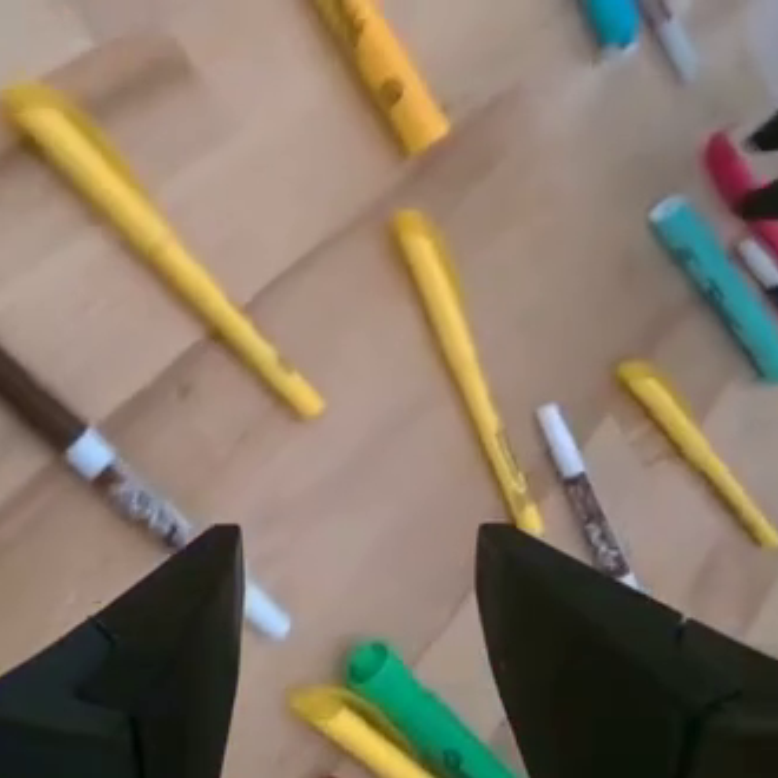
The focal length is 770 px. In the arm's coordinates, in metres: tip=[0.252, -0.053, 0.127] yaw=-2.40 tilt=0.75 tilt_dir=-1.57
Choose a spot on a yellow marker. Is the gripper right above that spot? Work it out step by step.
Yellow marker: pixel (83, 154)
Spot straight below the gripper: (88, 568)
Error right in the image: about -0.012 m
Error up in the image: about 0.121 m
Image right, in the arm's axes = (cos(yaw), sin(yaw)) = (cos(-2.40), sin(-2.40)) = (-0.737, -0.675)
Image up, in the arm's axes = (-sin(yaw), cos(yaw)) = (0.675, -0.737)
Move = error right * image right + error up * image up = -0.012 * (-0.737, -0.675) + 0.121 * (0.675, -0.737) = (0.091, -0.081) m
New position = tip + move = (0.252, -0.053) + (0.091, -0.081) = (0.343, -0.134) m
Distance to move = sqrt(0.091^2 + (-0.081)^2) = 0.122 m
Lined up (within 0.02 m)? 0.122 >= 0.02, so no
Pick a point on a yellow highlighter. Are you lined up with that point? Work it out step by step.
Yellow highlighter: pixel (644, 380)
Spot straight below the gripper: (88, 568)
Error right in the image: about 0.242 m
Error up in the image: about 0.082 m
Image right, in the arm's axes = (cos(yaw), sin(yaw)) = (cos(-2.40), sin(-2.40)) = (-0.737, -0.675)
Image up, in the arm's axes = (-sin(yaw), cos(yaw)) = (0.675, -0.737)
Move = error right * image right + error up * image up = 0.242 * (-0.737, -0.675) + 0.082 * (0.675, -0.737) = (-0.123, -0.224) m
New position = tip + move = (0.252, -0.053) + (-0.123, -0.224) = (0.129, -0.277) m
Distance to move = sqrt((-0.123)^2 + (-0.224)^2) = 0.256 m
Lined up (within 0.02 m)? 0.256 >= 0.02, so no
